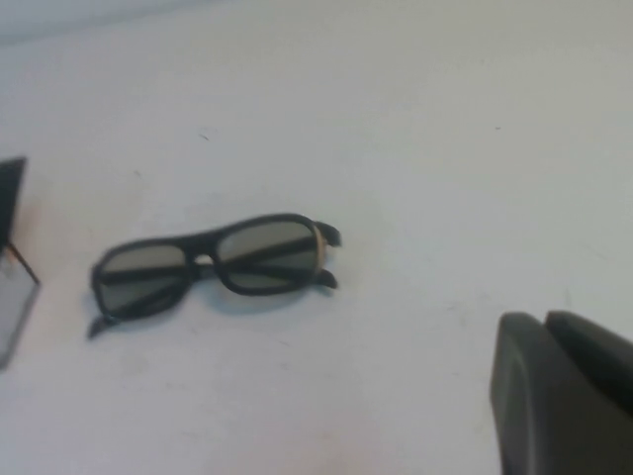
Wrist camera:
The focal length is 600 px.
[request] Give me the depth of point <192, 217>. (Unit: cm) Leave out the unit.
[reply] 40.1
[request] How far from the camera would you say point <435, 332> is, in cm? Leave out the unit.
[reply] 30.2
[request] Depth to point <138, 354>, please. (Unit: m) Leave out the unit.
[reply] 0.329
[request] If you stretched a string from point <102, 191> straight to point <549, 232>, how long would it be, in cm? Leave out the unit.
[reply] 30.9
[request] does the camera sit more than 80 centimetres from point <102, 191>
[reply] No
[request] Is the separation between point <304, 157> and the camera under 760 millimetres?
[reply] Yes
